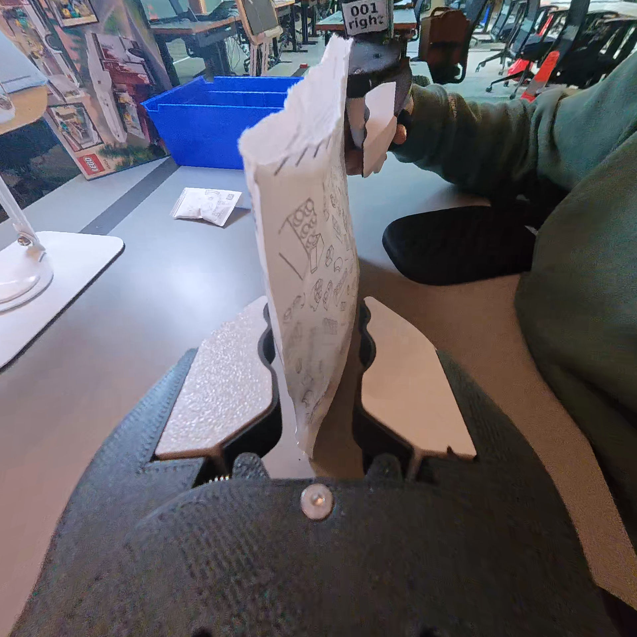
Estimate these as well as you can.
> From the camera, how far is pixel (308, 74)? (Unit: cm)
9.1
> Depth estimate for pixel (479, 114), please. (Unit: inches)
13.4
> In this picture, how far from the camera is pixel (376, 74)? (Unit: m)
0.246
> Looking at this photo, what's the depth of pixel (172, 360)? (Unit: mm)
259
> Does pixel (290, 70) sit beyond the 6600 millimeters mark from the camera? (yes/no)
no
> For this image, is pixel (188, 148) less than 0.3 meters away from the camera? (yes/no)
no
